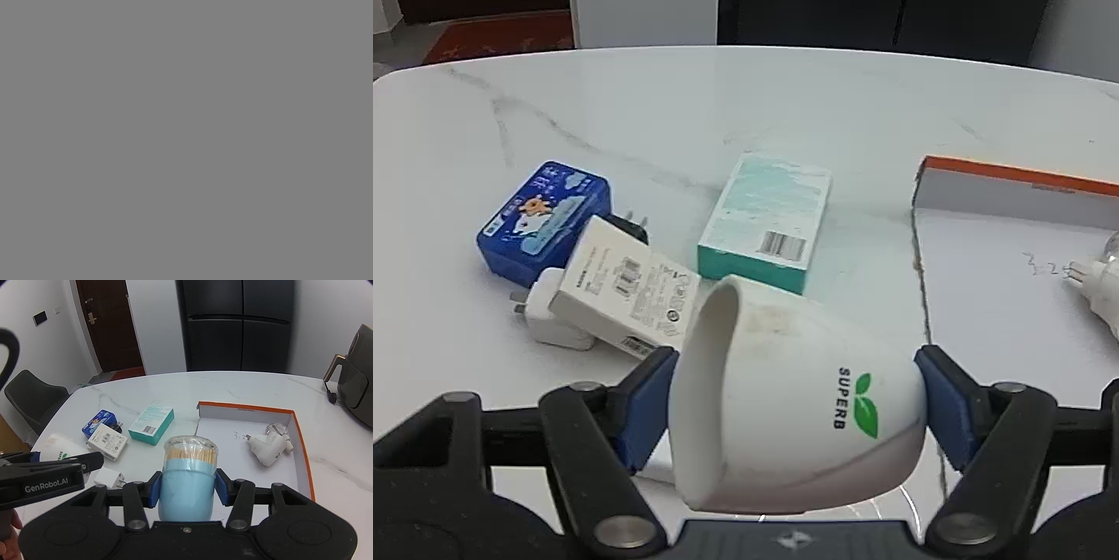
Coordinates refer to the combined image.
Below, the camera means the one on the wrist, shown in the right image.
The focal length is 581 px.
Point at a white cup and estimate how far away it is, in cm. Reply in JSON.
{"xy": [785, 396], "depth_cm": 11.1}
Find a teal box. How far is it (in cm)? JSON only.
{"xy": [767, 221], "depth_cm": 37.5}
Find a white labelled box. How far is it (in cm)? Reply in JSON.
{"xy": [631, 291], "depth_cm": 31.1}
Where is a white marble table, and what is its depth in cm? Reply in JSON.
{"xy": [615, 100], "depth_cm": 50.5}
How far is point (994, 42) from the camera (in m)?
1.455
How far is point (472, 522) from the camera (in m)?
0.055
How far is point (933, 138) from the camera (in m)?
0.515
